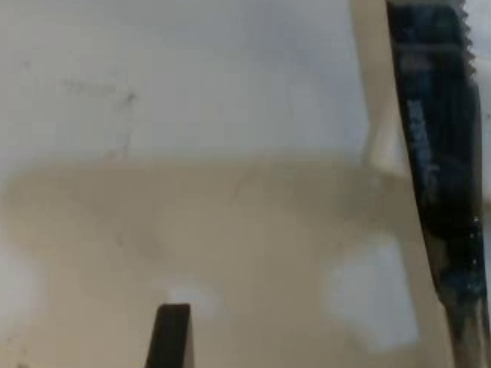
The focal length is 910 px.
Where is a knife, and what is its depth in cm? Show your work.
Position in the image: (439, 101)
Endpoints: (406, 144), (479, 133)
Size in the image = sqrt((479 - 406)^2 + (144 - 133)^2) = 74 px
Actual size ≈ 1.6 cm
Distance from the camera = focal length * actual size / size in the image = 910 * 1.6 / 74 = 19.7 cm
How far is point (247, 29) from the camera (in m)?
0.23
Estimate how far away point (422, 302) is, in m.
0.22
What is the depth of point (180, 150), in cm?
22.9
